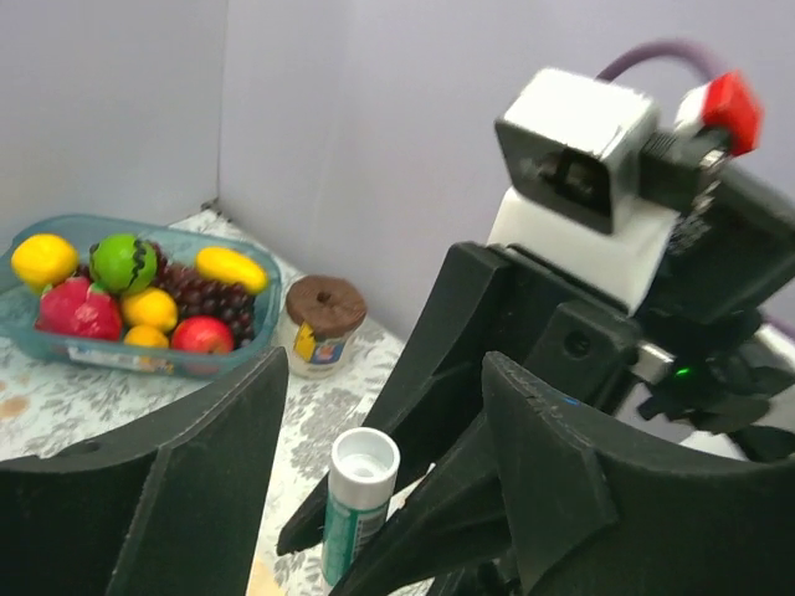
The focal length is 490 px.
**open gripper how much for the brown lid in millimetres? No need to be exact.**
116

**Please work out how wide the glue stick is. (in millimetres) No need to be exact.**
18

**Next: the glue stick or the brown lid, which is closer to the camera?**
glue stick

